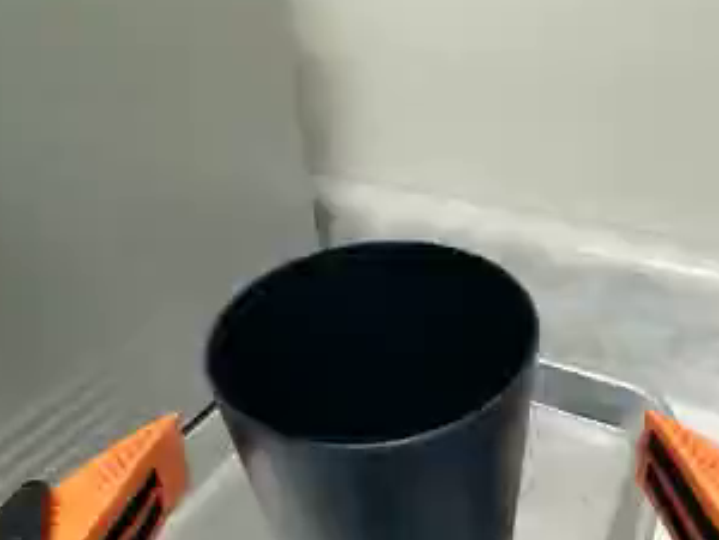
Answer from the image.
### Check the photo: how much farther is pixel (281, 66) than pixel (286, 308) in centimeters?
14.6 centimetres

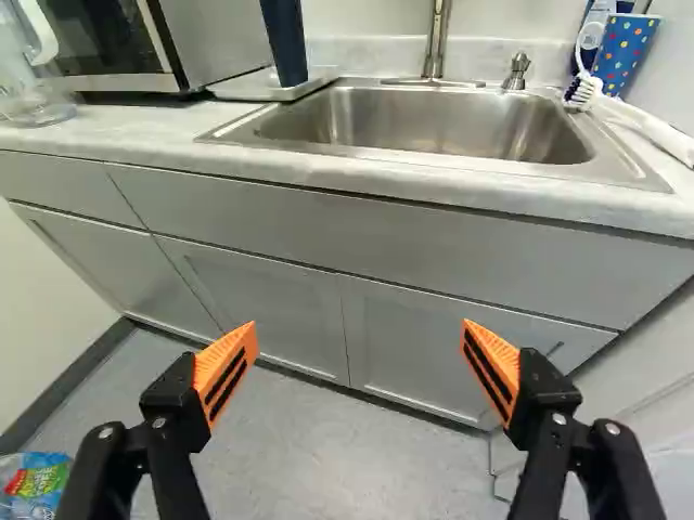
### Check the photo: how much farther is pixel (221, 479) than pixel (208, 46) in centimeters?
22.2 centimetres

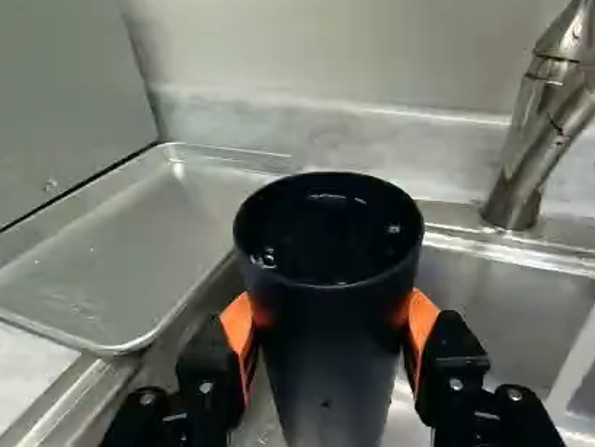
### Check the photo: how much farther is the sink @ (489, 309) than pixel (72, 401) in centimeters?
11.9 centimetres

